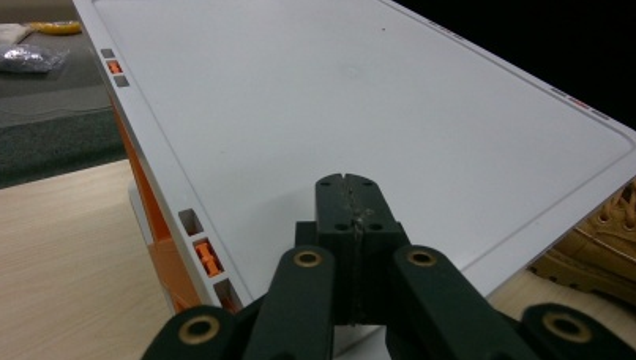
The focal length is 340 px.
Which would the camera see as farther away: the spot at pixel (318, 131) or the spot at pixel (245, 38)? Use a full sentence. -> Seen from the camera, of the spot at pixel (318, 131) and the spot at pixel (245, 38) the further one is the spot at pixel (245, 38).
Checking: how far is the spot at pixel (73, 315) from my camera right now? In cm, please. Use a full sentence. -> Relative to the camera, the spot at pixel (73, 315) sits at a depth of 23.2 cm.
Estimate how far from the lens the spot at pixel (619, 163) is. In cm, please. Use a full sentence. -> From where the picture was taken, the spot at pixel (619, 163) is about 17.3 cm away.
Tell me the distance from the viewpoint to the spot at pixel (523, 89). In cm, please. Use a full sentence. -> Along the camera's viewing axis, the spot at pixel (523, 89) is 21.9 cm out.
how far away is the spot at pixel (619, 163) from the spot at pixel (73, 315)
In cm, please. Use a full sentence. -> Going straight from the spot at pixel (73, 315) to the spot at pixel (619, 163) covers 34.1 cm.
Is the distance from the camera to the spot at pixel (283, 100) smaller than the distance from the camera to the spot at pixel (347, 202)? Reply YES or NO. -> NO
